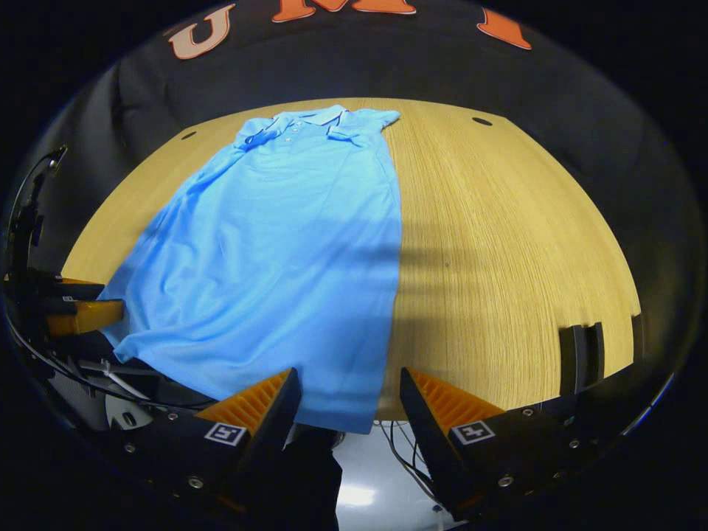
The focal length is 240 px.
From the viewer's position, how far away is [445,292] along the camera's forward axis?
0.17 m

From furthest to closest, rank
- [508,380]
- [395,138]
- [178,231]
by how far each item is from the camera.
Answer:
[395,138] → [178,231] → [508,380]

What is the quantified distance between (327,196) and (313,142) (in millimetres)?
161

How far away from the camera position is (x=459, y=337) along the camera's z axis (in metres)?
0.15

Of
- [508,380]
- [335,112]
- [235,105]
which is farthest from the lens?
[235,105]

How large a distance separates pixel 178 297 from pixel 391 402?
0.20 meters

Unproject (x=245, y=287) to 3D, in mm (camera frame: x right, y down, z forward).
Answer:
(-85, 20, 172)

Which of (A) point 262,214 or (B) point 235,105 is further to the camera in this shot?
(B) point 235,105

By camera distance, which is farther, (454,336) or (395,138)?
(395,138)

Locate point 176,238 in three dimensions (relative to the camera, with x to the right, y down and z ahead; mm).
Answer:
(-194, -35, 206)

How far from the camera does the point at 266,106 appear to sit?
541 millimetres

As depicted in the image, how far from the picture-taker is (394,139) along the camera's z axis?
32.2 cm

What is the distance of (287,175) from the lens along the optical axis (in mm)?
263

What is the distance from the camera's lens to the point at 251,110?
1.767ft

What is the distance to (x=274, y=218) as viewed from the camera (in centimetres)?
21.8

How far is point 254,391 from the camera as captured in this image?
0.10m

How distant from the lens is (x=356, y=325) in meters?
0.15

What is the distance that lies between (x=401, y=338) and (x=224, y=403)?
0.12 m

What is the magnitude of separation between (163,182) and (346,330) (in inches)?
17.64

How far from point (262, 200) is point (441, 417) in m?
0.26

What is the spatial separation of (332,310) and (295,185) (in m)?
0.17

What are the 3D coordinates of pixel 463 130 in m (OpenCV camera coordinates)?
(0.218, -0.305, 0.361)
